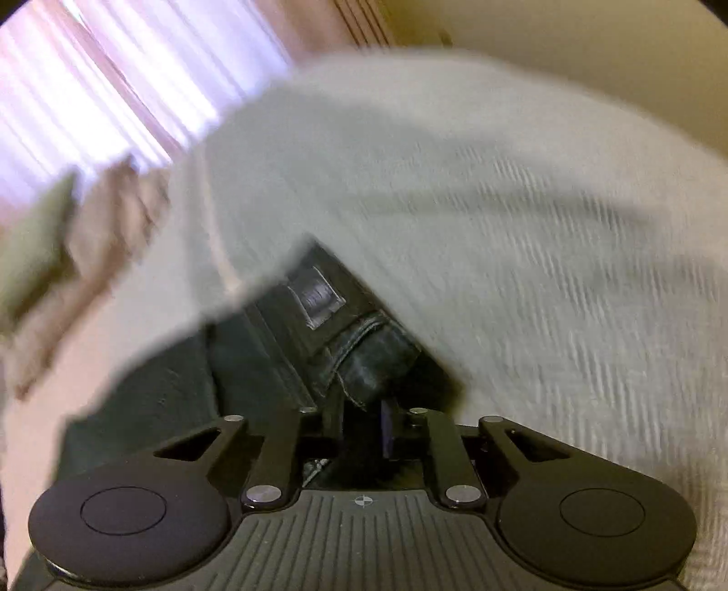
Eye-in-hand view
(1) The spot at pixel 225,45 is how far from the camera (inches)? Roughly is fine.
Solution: 42 in
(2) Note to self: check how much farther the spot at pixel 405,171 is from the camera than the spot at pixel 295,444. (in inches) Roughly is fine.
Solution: 9 in
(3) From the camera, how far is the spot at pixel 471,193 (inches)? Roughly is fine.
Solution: 9 in
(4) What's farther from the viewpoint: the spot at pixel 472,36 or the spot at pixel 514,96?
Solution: the spot at pixel 472,36
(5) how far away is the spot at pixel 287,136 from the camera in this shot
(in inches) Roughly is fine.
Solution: 20 in
